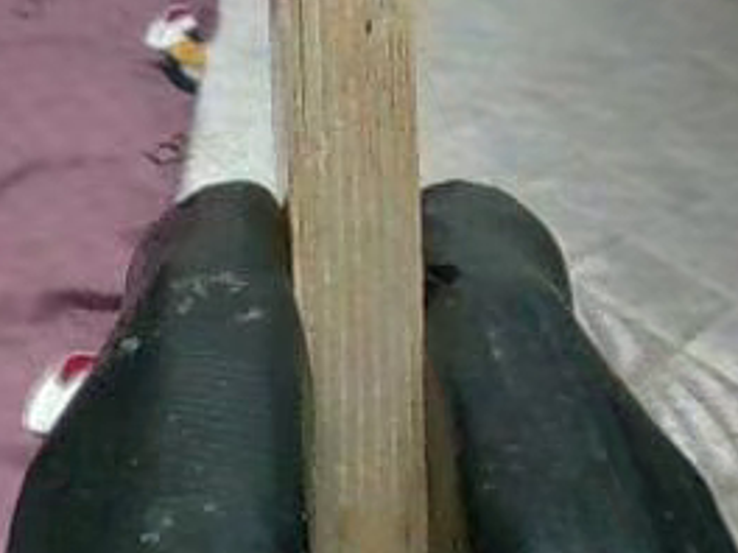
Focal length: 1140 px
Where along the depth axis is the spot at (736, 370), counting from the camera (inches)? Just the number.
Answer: 31.4
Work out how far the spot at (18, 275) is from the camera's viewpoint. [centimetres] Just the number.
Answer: 66.9
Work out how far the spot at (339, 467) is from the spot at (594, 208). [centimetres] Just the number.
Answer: 88.4
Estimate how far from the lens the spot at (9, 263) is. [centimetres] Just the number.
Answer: 67.9
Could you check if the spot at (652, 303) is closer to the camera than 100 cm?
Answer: yes
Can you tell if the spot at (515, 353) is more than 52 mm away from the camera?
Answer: yes
